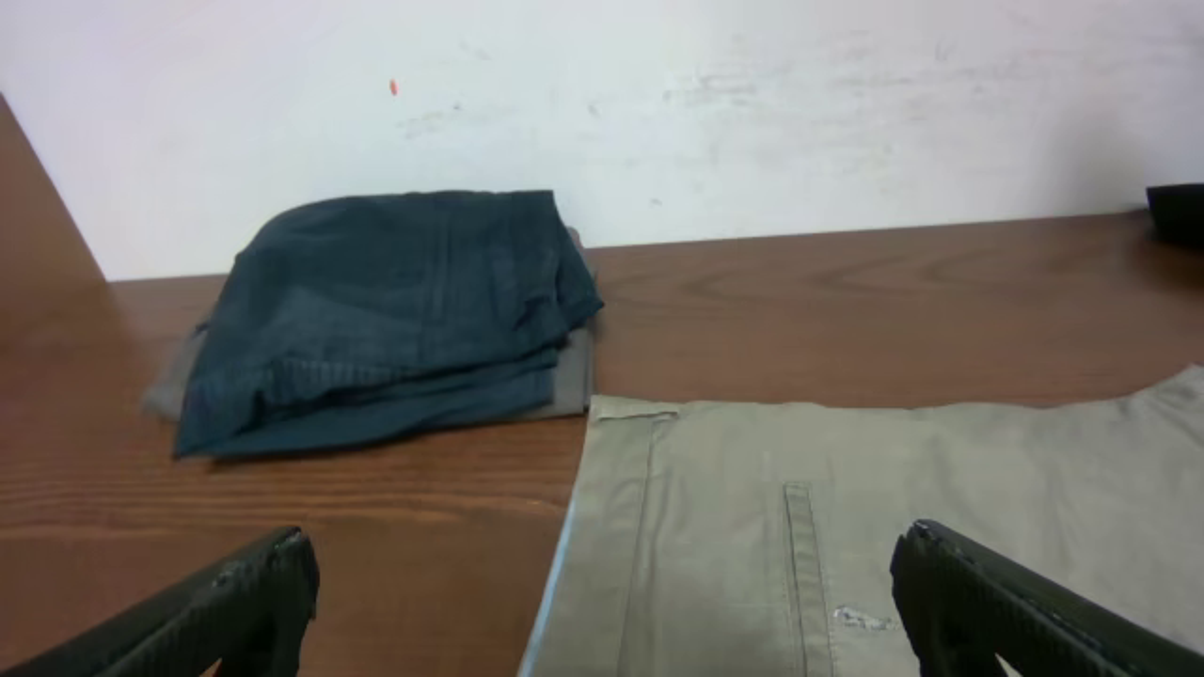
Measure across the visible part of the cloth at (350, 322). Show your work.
Actual span ≈ 26.0 cm
Edge pixels: (208, 332), (601, 305)
Span in the image = √((601 − 208)² + (332 − 305)²) = 394 px
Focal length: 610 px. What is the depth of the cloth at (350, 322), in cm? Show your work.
Distance from the camera = focal length × actual span / span in the image = 610 × 26.0 / 394 = 40.3 cm
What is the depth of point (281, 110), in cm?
53.4
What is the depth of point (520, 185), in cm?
57.1
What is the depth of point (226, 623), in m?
0.074
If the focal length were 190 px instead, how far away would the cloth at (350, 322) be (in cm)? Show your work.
Distance from the camera = focal length × actual span / span in the image = 190 × 26.0 / 394 = 12.5 cm
